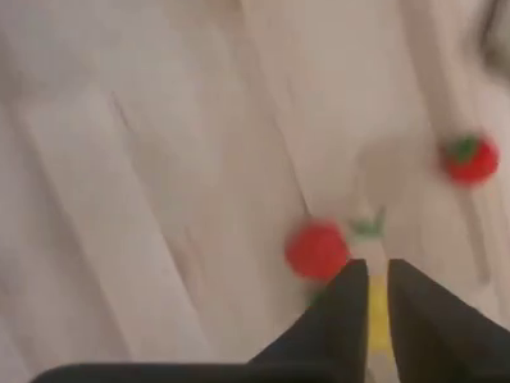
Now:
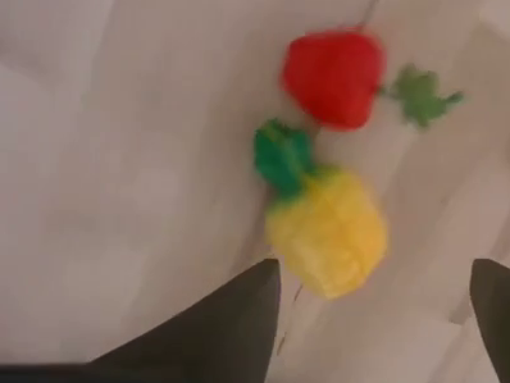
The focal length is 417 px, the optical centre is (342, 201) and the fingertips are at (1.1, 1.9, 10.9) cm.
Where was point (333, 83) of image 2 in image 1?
[321, 257]
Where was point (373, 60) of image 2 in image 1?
[332, 234]
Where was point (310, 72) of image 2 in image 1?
[307, 263]
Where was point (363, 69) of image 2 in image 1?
[331, 242]
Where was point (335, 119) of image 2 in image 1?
[332, 270]
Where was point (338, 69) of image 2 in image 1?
[319, 250]
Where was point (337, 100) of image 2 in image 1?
[329, 261]
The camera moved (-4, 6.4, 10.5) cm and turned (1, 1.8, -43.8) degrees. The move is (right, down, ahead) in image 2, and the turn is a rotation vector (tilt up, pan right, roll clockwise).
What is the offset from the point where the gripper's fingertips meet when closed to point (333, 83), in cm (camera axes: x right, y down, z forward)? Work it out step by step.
Same point in image 1: (321, 257)
Lens distortion: small
With the camera's turn undone = (321, 257) rotated by (-1, -1.8, 43.8) degrees = (273, 229)
Disparity in y = 229 - 83 = 146 px
Pixels from centre = 229 - 201 = 28 px
Depth = (focal length * move down - pixels from centre * move ahead) / disparity = (417 * 6.4 - 28 * 10.5) / 146 = (2668.8 - 294) / 146 = 2374.8 / 146 = 16.3 cm
Right of the camera = (x - centre x) * depth / focal length = (333 - 342) * 16.3 / 417 = -0.4 cm
Down from the camera = (y - centre y) * depth / focal length = (83 - 201) * 16.3 / 417 = -4.6 cm
From the fingertips = (right, down, depth) - fingertips = (-0.4, -4.6, 16.3) - (1.1, 1.9, 10.9) = (-1.5, -6.5, 5.4) cm
Between the fingers? no
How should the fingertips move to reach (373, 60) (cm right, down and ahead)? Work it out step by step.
Same point in image 1: (332, 234)
Lens distortion: small
With the camera's turn undone = (332, 234) rotated by (-1, -1.8, 43.8) degrees = (297, 220)
Disparity in y = 220 - 60 = 160 px
Pixels from centre = 220 - 201 = 19 px
Depth = (focal length * move down - pixels from centre * move ahead) / disparity = (417 * 6.4 - 19 * 10.5) / 160 = (2668.8 - 199.5) / 160 = 2469.3 / 160 = 15.4 cm
Right of the camera = (x - centre x) * depth / focal length = (373 - 342) * 15.4 / 417 = 1.1 cm
Down from the camera = (y - centre y) * depth / focal length = (60 - 201) * 15.4 / 417 = -5.2 cm
From the fingertips = (right, down, depth) - fingertips = (1.1, -5.2, 15.4) - (1.1, 1.9, 10.9) = (0.0, -7.1, 4.5) cm
Between the fingers? no
